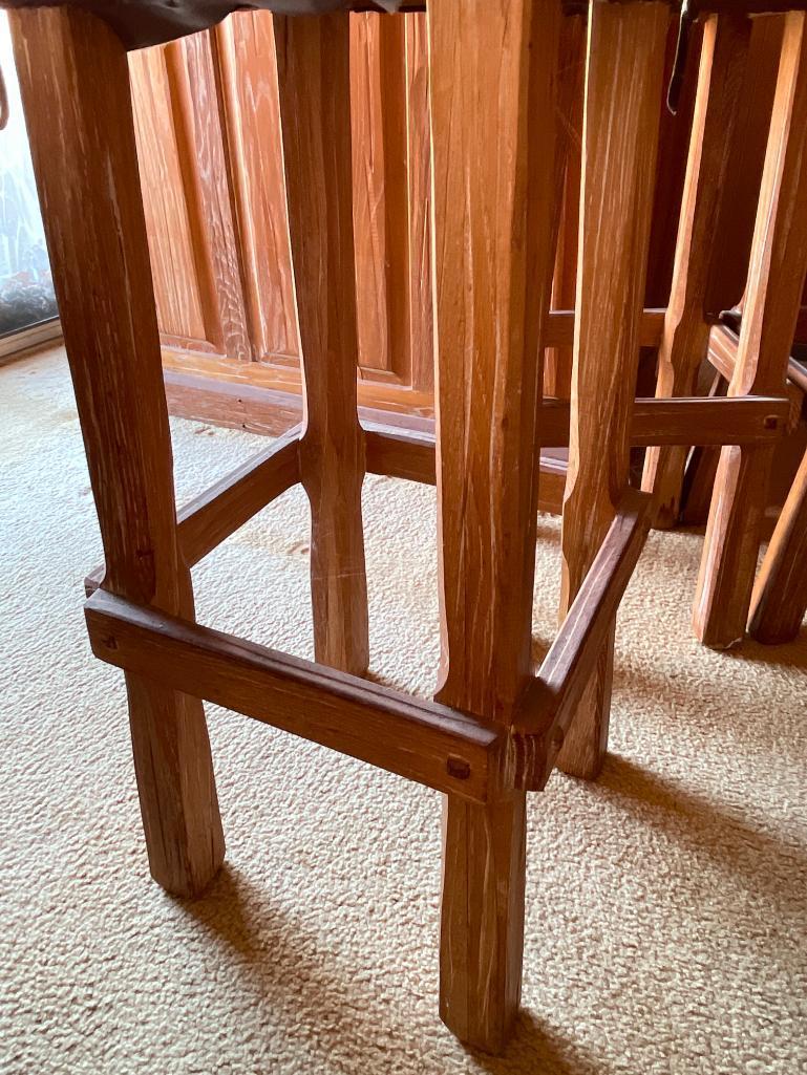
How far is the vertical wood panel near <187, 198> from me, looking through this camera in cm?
183cm
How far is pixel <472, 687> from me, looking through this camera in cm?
95cm
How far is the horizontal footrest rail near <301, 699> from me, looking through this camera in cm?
100cm
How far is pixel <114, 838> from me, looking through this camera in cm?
126cm
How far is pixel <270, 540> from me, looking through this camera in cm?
171cm
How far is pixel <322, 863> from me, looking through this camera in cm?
123cm
